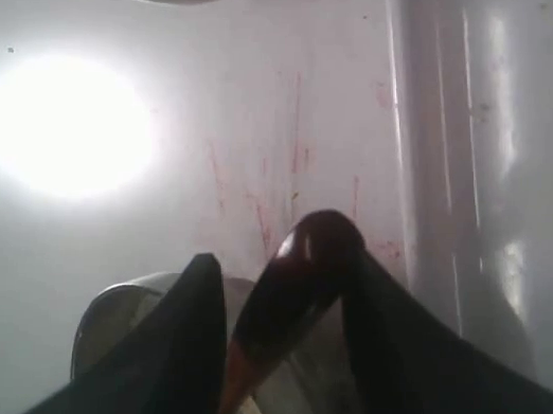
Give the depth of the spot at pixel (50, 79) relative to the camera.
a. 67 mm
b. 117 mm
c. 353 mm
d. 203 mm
c
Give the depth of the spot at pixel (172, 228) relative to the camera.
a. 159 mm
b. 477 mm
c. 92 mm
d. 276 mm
d
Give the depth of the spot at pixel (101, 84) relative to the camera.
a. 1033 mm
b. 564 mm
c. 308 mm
c
